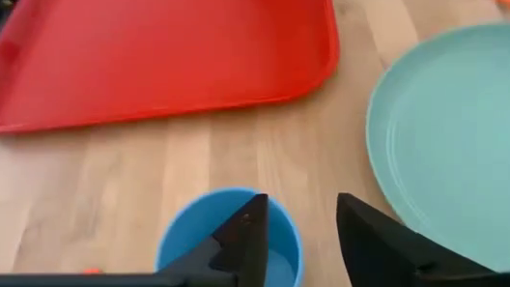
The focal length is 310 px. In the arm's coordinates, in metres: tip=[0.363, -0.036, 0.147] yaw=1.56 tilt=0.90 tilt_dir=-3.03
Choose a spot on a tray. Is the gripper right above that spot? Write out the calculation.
Tray: at (152, 45)
Where the gripper would land: (324, 283)
Offset right in the image ≈ -0.199 m
Offset up in the image ≈ 0.290 m
Image right, in the arm's axes = (cos(yaw), sin(yaw)) = (cos(1.56), sin(1.56)) = (0.011, 1.000)
Image up, in the arm's axes = (-sin(yaw), cos(yaw)) = (-1.000, 0.011)
Move = offset right · image right + offset up · image up = -0.199 · (0.011, 1.000) + 0.290 · (-1.000, 0.011) = (-0.292, -0.196) m
Goal = tip + move = (0.363, -0.036) + (-0.292, -0.196) = (0.071, -0.232) m
Length of the move = √((-0.292)² + (-0.196)²) = 0.352 m
Lined up (within 0.02 m)? 0.352 ≥ 0.02, so no
